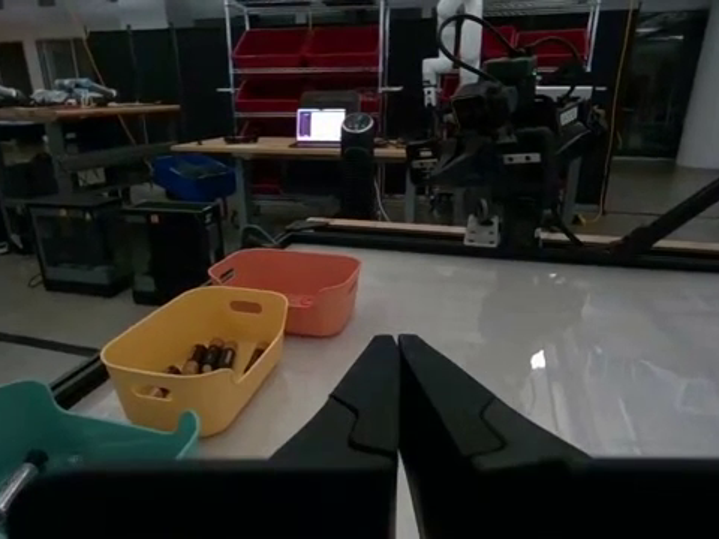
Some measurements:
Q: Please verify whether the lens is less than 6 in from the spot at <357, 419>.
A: Yes
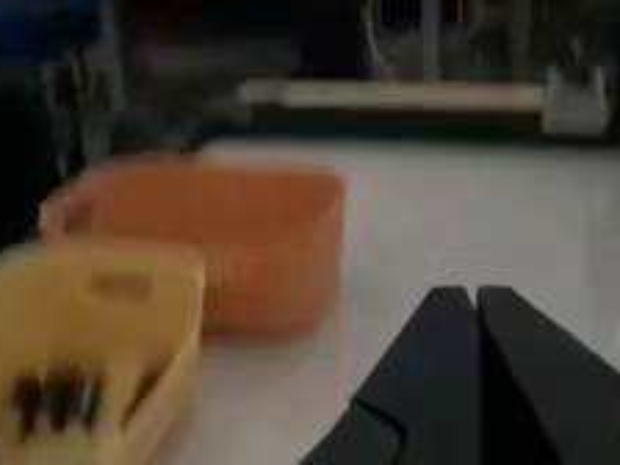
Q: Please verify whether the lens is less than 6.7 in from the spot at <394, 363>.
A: Yes
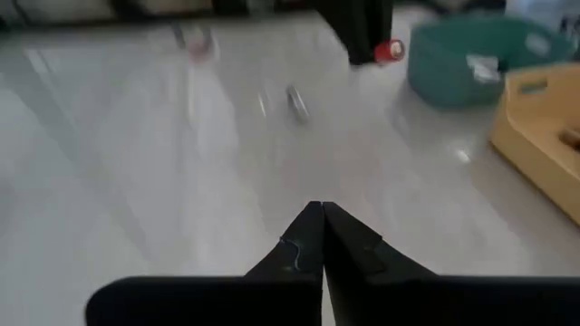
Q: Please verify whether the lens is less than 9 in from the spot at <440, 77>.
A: No
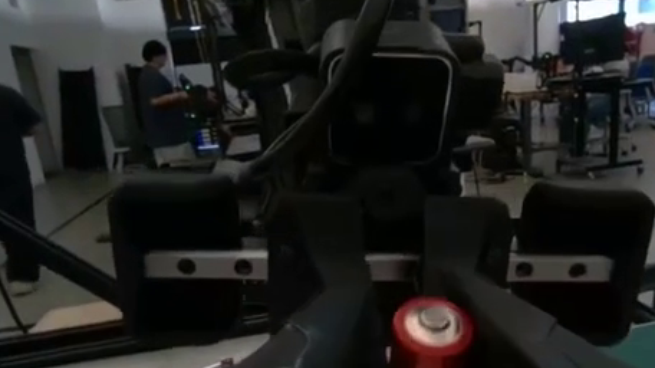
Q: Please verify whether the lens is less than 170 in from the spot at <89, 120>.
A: No
